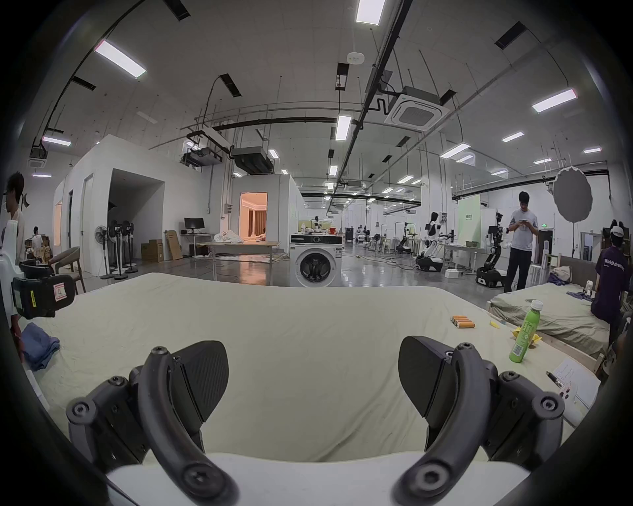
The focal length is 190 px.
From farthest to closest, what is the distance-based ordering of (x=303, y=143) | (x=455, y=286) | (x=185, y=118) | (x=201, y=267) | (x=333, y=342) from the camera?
1. (x=303, y=143)
2. (x=185, y=118)
3. (x=201, y=267)
4. (x=455, y=286)
5. (x=333, y=342)

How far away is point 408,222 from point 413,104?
235.70 inches

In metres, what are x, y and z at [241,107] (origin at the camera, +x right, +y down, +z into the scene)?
(-2.553, -4.929, 4.726)

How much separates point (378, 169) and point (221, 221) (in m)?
7.575

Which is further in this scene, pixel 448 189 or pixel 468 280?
pixel 448 189

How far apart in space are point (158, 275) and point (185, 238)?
5.349 meters

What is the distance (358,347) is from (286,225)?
6.628 metres

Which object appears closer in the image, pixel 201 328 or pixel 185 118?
pixel 201 328

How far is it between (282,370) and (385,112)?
15.117ft

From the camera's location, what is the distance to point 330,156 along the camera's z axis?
8399 mm

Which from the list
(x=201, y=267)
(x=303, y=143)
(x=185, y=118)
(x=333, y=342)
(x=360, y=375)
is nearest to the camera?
(x=360, y=375)

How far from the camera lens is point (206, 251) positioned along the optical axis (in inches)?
220.08

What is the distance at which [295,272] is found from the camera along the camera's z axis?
2127mm

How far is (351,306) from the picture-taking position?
2.494 feet

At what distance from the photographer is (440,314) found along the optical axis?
0.639 m

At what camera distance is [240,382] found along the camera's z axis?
307mm

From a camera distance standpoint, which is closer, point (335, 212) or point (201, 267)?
point (201, 267)

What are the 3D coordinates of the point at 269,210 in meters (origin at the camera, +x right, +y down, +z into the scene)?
(-1.781, -1.627, 6.796)

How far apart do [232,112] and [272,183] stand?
312.0 cm

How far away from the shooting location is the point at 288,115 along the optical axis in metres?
5.292

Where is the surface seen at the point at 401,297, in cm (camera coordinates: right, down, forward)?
(42.3, 22.2, 86.0)

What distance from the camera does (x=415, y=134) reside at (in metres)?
6.049

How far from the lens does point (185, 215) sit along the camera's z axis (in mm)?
5103
